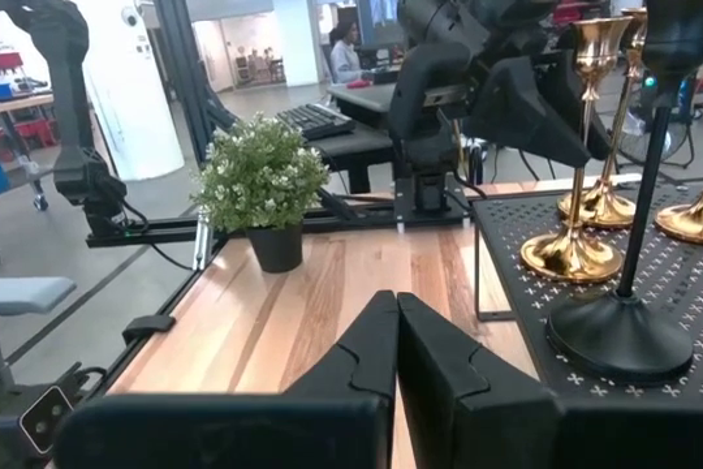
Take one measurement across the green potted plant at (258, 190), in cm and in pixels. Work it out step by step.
Actual size: about 14.4 cm
Endpoints: (203, 173), (309, 207)
Apparent size = sqrt((309 - 203)^2 + (207 - 173)^2) = 111 px
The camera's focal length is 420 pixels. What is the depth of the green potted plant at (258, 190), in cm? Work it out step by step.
Distance = focal length * actual size / apparent size = 420 * 14.4 / 111 = 54.5 cm
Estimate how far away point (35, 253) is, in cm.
289.3
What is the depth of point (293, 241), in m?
0.621
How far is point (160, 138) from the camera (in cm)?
367.7
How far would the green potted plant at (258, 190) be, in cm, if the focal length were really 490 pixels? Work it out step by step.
Distance = focal length * actual size / apparent size = 490 * 14.4 / 111 = 63.6 cm
